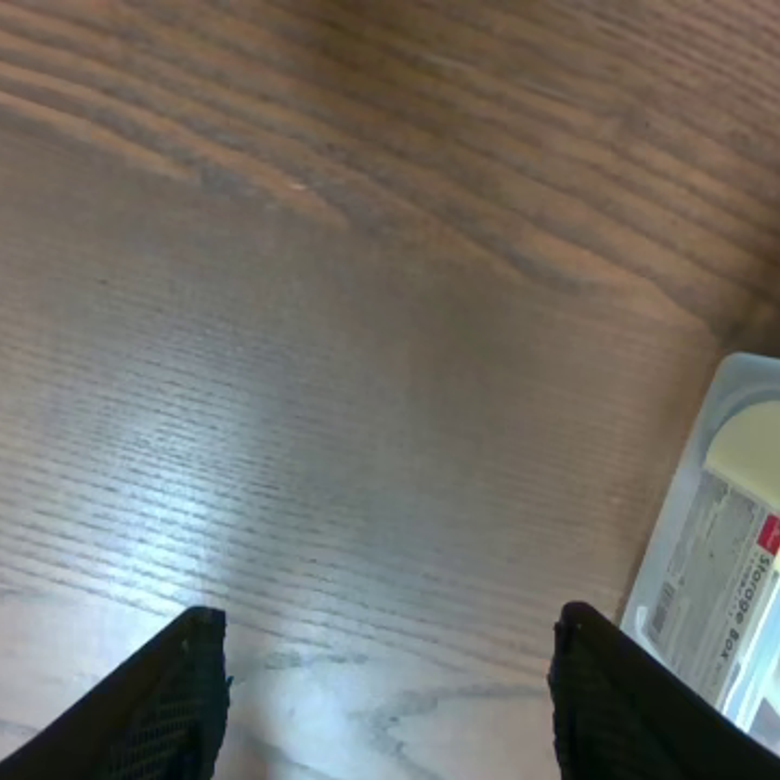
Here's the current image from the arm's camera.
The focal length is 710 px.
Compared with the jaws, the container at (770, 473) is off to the right.
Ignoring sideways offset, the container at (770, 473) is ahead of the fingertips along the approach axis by 5 in.
